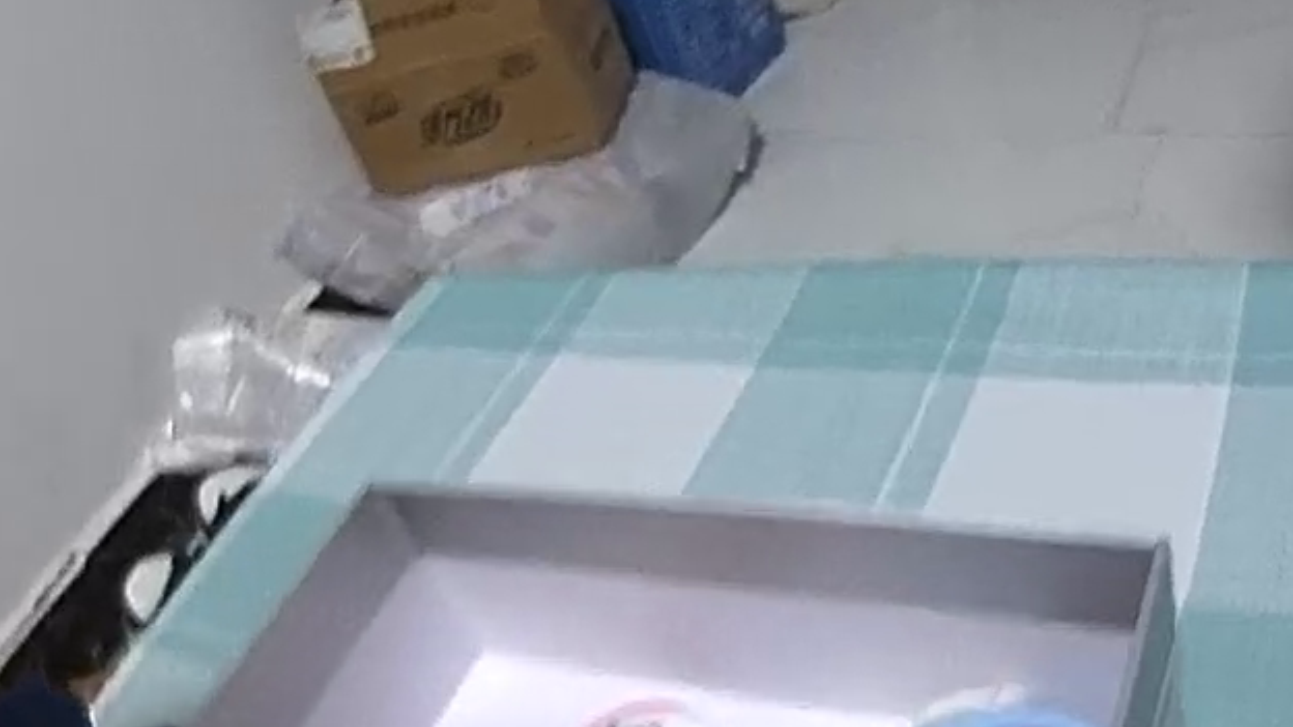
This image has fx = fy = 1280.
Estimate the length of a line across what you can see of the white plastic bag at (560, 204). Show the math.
Physical size ≈ 45.6 cm
Edge pixels: (334, 289), (754, 133)
Size in pixels = √((754 - 334)² + (289 - 133)²) = 448 px
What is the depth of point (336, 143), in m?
1.294
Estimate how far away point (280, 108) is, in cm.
122.9
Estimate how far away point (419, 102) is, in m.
1.180
